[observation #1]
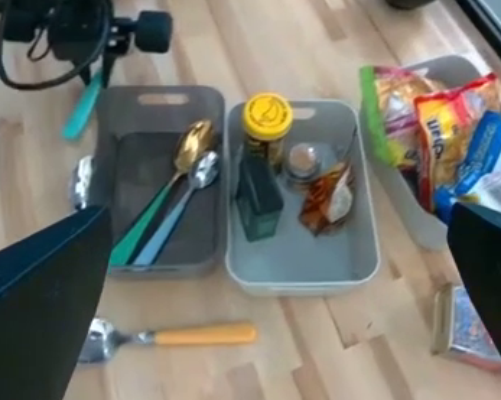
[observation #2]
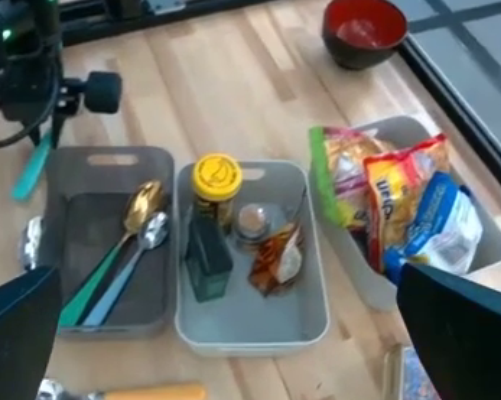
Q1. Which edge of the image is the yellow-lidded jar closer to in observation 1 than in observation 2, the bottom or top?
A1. Top.

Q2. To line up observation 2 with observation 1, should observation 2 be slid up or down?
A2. Up.

